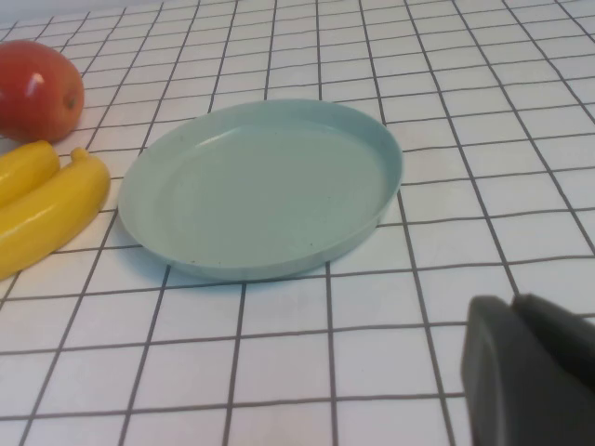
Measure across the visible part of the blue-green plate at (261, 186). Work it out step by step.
True size ≈ 18.6 cm
Edge pixels: (118, 198), (400, 183)
Apparent size = √((400 − 118)² + (198 − 183)²) = 282 px
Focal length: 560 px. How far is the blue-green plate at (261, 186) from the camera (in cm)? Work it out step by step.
Distance from the camera = focal length × true size / apparent size = 560 × 18.6 / 282 = 36.9 cm
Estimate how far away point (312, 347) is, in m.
0.286
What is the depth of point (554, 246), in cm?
31.7
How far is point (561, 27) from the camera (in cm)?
52.6
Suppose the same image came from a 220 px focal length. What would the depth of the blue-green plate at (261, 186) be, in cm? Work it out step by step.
Distance from the camera = focal length × true size / apparent size = 220 × 18.6 / 282 = 14.5 cm
